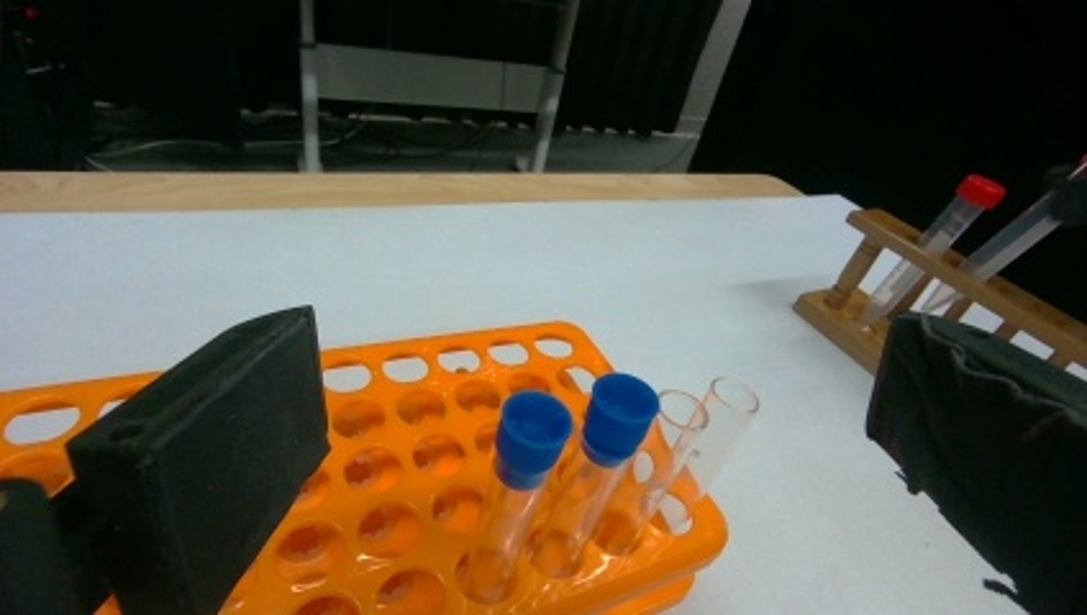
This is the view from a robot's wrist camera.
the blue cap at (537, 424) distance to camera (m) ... 0.12
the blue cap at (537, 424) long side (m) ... 0.02
